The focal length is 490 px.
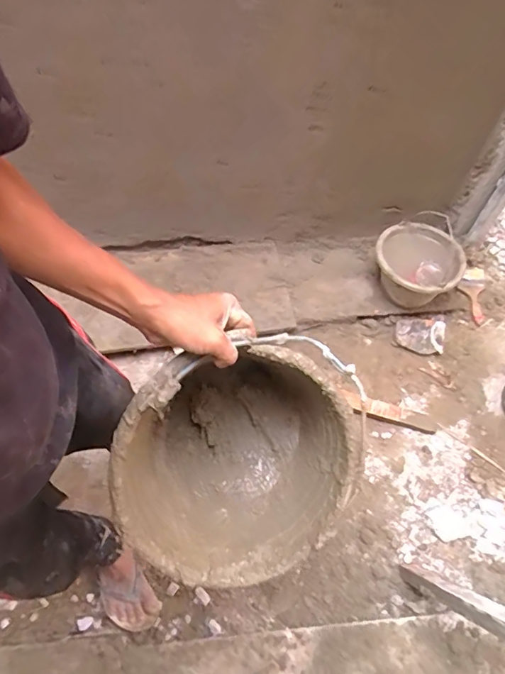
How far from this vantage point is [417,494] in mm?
1253

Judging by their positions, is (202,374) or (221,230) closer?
(202,374)

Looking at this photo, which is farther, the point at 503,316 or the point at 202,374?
the point at 503,316

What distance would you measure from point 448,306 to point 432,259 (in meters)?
0.188

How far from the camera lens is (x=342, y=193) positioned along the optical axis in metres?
1.471

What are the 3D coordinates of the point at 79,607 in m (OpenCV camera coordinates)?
(-0.394, 0.617, 1.120)

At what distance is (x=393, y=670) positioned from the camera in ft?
3.370

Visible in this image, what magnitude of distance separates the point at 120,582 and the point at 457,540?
80.2 centimetres

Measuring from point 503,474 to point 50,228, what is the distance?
125.6 cm

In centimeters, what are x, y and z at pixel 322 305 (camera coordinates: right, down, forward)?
(21.0, -9.5, 147.3)

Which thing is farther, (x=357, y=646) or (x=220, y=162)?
(x=220, y=162)

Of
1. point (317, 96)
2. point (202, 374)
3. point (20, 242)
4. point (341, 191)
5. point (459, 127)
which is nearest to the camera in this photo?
point (20, 242)

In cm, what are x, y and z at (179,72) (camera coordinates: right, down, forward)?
(-16.8, -61.2, 113.4)

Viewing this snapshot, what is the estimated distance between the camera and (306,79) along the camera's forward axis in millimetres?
1117

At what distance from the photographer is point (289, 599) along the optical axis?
1.130 metres

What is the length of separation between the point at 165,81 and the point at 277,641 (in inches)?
50.34

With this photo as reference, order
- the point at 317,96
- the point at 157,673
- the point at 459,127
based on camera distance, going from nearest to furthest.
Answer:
1. the point at 157,673
2. the point at 317,96
3. the point at 459,127

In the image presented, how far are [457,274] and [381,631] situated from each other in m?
0.901

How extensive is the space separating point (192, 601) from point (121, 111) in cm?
116.3

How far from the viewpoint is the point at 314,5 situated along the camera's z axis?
3.195 feet

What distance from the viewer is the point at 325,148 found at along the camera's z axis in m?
1.330

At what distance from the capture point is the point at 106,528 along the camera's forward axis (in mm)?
1038

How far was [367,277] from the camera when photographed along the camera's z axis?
1.530 m
